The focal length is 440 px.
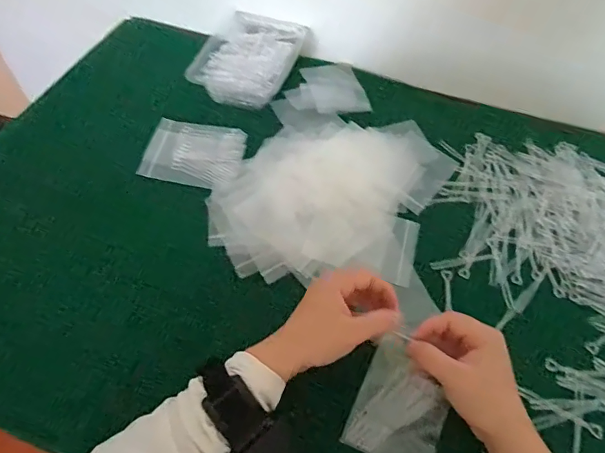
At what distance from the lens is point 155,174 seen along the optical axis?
54.8 centimetres

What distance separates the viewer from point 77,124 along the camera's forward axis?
61.9cm

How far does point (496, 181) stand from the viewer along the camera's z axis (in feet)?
1.846

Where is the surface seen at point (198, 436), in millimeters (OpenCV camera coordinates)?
(-78, 159, 336)

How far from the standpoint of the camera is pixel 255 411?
1.164 ft

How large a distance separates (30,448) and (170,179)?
30.8 cm

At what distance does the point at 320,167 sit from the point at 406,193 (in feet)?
0.357

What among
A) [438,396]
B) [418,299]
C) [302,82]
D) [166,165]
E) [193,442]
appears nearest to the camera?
[193,442]

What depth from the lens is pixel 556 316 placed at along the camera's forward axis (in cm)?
46.9

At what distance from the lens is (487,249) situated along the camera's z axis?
507 mm

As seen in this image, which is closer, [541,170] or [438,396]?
[438,396]

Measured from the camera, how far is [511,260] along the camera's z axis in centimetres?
49.5

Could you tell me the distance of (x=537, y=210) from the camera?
1.744ft

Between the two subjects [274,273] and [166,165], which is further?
[166,165]

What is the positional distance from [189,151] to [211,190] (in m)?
0.070

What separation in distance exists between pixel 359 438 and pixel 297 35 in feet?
1.805

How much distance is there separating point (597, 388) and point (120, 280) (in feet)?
1.568

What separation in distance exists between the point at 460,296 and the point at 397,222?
0.106 meters

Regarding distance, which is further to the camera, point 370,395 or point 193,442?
point 370,395

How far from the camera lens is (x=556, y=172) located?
566 mm

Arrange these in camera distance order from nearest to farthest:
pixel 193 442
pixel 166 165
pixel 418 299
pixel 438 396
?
1. pixel 193 442
2. pixel 438 396
3. pixel 418 299
4. pixel 166 165

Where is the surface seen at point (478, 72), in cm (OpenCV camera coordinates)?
(36.7, -32.1, 90.9)

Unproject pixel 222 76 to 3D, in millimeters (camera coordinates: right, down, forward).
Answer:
(-113, -213, 626)
